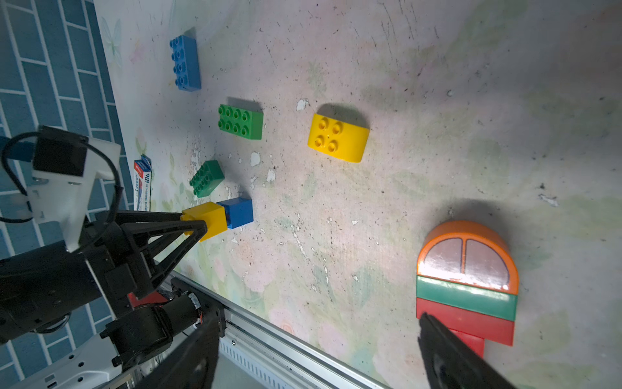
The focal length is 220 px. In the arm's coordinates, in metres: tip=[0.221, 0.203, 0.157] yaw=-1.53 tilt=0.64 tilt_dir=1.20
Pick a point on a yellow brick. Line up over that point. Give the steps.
Yellow brick: at (338, 138)
Where the gripper would land: (400, 228)
Error right in the picture ≈ -0.060 m
Error up in the picture ≈ 0.080 m
Picture right, in the arm's axes = (cos(yaw), sin(yaw)) = (cos(-1.53), sin(-1.53)) = (0.041, -0.999)
Picture up, in the arm's axes = (-sin(yaw), cos(yaw)) = (0.999, 0.041)
Move = error right × picture right + error up × picture up = -0.060 × (0.041, -0.999) + 0.080 × (0.999, 0.041) = (0.077, 0.063) m
New position = tip + move = (0.221, 0.203) + (0.077, 0.063) = (0.298, 0.266) m
Distance to move = √(0.077² + 0.063²) = 0.099 m
Lined up to begin with (within 0.02 m)? 0.099 ≥ 0.02, so no
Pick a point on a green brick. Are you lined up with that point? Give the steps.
Green brick: at (240, 122)
Where the gripper would land: (400, 228)
Error right in the picture ≈ -0.200 m
Error up in the picture ≈ 0.100 m
Picture right, in the arm's axes = (cos(yaw), sin(yaw)) = (cos(-1.53), sin(-1.53)) = (0.041, -0.999)
Picture up, in the arm's axes = (-sin(yaw), cos(yaw)) = (0.999, 0.041)
Move = error right × picture right + error up × picture up = -0.200 × (0.041, -0.999) + 0.100 × (0.999, 0.041) = (0.092, 0.204) m
New position = tip + move = (0.221, 0.203) + (0.092, 0.204) = (0.313, 0.407) m
Distance to move = √(0.092² + 0.204²) = 0.224 m
Lined up (within 0.02 m)? 0.224 ≥ 0.02, so no
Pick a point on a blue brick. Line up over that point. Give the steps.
Blue brick: at (184, 57)
Where the gripper would land: (400, 228)
Error right in the picture ≈ -0.317 m
Error up in the picture ≈ 0.190 m
Picture right, in the arm's axes = (cos(yaw), sin(yaw)) = (cos(-1.53), sin(-1.53)) = (0.041, -0.999)
Picture up, in the arm's axes = (-sin(yaw), cos(yaw)) = (0.999, 0.041)
Move = error right × picture right + error up × picture up = -0.317 × (0.041, -0.999) + 0.190 × (0.999, 0.041) = (0.177, 0.324) m
New position = tip + move = (0.221, 0.203) + (0.177, 0.324) = (0.398, 0.527) m
Distance to move = √(0.177² + 0.324²) = 0.369 m
Lined up to begin with (within 0.02 m)? 0.369 ≥ 0.02, so no
